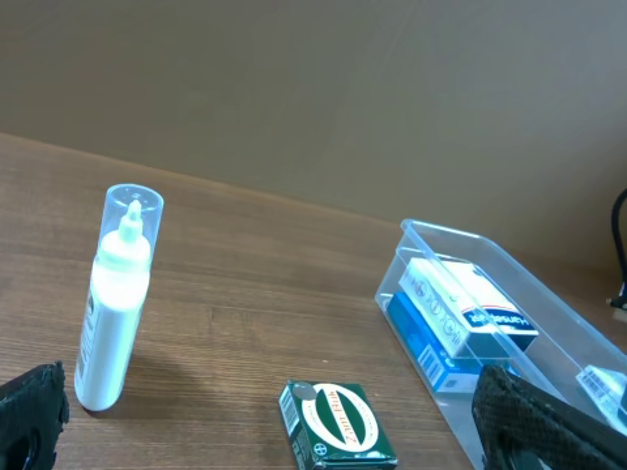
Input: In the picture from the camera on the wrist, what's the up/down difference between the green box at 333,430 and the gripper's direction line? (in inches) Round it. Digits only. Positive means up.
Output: -6
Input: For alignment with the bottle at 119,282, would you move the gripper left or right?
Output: left
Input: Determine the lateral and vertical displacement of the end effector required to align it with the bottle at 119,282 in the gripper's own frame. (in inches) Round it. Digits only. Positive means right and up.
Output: (-3, -2)
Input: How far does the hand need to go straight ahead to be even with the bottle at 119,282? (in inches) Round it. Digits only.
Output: 5
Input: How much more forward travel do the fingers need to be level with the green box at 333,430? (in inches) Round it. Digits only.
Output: 5
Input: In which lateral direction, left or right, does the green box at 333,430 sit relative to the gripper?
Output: right
